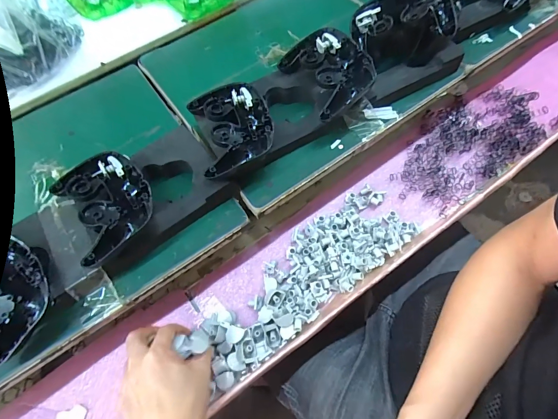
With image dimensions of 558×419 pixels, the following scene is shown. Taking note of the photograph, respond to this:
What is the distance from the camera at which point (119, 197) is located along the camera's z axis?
40.1 cm

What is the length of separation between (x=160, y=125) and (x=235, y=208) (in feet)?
0.659

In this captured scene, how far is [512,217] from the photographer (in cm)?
120.1

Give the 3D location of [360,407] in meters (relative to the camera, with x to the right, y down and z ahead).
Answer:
(0.106, 0.258, 0.418)

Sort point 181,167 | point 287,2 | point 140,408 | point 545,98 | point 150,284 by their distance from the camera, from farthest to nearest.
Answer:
1. point 287,2
2. point 545,98
3. point 181,167
4. point 150,284
5. point 140,408

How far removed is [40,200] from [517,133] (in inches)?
29.49

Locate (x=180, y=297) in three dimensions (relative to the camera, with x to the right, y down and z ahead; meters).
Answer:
(-0.147, 0.130, 0.475)

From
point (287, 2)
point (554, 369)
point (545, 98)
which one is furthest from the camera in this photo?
point (287, 2)

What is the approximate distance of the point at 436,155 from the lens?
0.535 m

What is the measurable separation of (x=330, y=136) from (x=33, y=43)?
0.500 meters

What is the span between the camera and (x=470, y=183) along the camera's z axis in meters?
0.514

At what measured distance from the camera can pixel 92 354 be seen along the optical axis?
0.444m

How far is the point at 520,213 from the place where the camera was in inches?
46.73

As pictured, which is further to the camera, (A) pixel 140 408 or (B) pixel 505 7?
(B) pixel 505 7

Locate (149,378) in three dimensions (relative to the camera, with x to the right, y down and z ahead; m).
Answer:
(-0.131, 0.171, 0.324)

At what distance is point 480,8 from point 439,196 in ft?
1.038

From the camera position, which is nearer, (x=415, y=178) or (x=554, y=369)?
(x=554, y=369)

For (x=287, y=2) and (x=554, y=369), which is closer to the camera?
(x=554, y=369)

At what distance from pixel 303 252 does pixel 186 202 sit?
183mm

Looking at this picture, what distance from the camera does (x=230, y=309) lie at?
1.498 feet

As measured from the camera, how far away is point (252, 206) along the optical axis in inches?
16.69

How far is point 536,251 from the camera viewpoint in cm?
31.0

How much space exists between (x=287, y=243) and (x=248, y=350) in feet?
0.534
